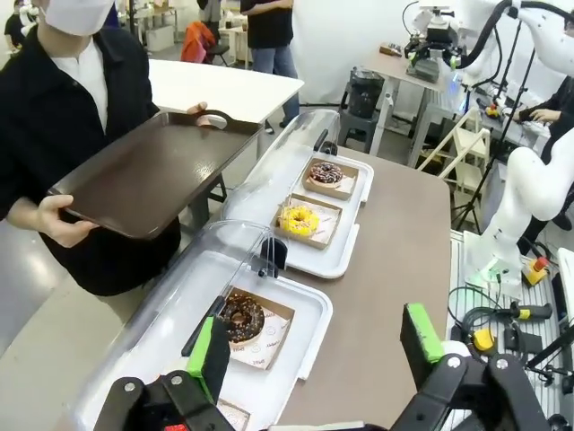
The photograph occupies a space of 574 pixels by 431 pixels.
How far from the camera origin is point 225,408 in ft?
1.516

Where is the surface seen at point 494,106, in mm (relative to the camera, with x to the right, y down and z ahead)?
(1547, -837, 1963)

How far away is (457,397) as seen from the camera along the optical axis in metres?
0.083

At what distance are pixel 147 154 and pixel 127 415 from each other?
532 mm

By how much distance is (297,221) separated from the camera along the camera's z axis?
753mm

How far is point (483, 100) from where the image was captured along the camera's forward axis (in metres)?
2.115

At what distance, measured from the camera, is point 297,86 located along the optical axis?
141.0 cm

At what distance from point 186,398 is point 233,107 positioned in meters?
1.238

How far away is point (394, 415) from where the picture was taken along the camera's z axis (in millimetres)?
472

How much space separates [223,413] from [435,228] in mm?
684

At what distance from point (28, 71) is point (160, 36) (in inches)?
185.97

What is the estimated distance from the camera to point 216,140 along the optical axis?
59.1 centimetres

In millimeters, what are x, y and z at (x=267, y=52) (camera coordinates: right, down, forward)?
(-135, -1225, 2176)

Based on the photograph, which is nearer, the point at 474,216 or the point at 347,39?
the point at 474,216

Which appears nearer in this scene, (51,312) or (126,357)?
(126,357)

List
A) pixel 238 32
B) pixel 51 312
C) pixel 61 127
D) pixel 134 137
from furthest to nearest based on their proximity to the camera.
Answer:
pixel 238 32 → pixel 51 312 → pixel 134 137 → pixel 61 127

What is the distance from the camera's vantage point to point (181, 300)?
1.976 ft

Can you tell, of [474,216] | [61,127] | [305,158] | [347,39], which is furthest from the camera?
[347,39]

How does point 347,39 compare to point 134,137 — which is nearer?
point 134,137

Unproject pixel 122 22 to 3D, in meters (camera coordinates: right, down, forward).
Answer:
(-2.138, -2.564, 3.319)

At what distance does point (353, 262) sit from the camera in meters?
0.714

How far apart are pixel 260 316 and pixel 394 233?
41.5 centimetres

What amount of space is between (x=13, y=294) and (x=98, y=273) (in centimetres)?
143.2
